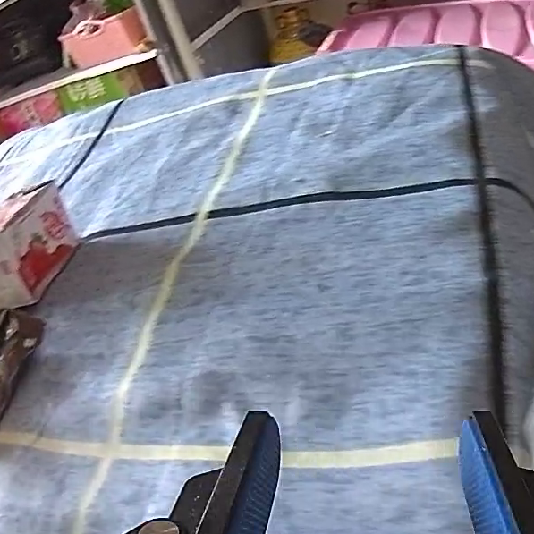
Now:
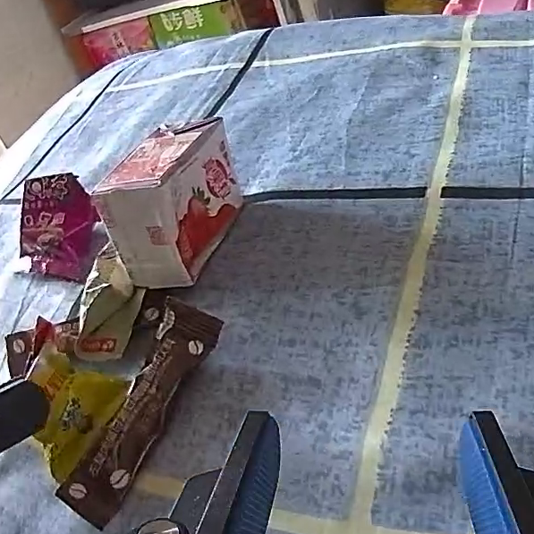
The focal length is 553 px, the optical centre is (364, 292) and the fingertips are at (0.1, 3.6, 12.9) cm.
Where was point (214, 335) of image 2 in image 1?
[40, 333]
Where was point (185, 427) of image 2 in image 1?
[23, 396]
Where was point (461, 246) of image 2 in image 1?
[207, 251]
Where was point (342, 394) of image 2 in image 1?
[113, 362]
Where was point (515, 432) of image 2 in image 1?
[206, 370]
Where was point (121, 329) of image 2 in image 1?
out of view
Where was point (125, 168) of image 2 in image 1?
out of view
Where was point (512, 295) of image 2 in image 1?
[232, 281]
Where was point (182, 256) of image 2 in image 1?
[26, 282]
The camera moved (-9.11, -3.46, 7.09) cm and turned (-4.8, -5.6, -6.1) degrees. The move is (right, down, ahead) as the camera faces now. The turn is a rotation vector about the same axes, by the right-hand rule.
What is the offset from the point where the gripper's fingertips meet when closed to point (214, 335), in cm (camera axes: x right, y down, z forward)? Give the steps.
Match in image 1: (40, 333)
Lens distortion: too large to triangulate
Estimated depth ≈ 20.9 cm
Right of the camera ≈ -5.8 cm
Down from the camera ≈ 1.7 cm
From the fingertips = (right, down, depth) - fingertips = (-5.8, 1.7, 20.9) - (0.1, 3.6, 12.9) = (-5.9, -1.9, 8.0) cm
Between the fingers? no
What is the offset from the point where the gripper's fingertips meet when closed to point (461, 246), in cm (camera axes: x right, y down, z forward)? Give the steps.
Match in image 1: (207, 251)
Lens distortion: small
With the camera's turn undone = (207, 251) rotated by (4.8, 5.6, 6.1) degrees = (270, 192)
Disparity in x = 270 - 461 = -191 px
Pixels from centre = 270 - 364 = -94 px
Depth = (focal length · move right - pixels from centre · move ahead) / disparity = (553 · (-9.11) - (-94) · 7.09) / (-191) = (-5037.83 - (-666.46)) / (-191) = -4371.37 / (-191) = 22.9 cm
Right of the camera = (x - centre x) · depth / focal length = (461 - 364) · 22.9 / 553 = 4.0 cm
Down from the camera = (y - centre y) · depth / focal length = (246 - 292) · 22.9 / 553 = -1.9 cm
From the fingertips = (right, down, depth) - fingertips = (4.0, -1.9, 22.9) - (0.1, 3.6, 12.9) = (3.9, -5.5, 10.0) cm
Between the fingers? no
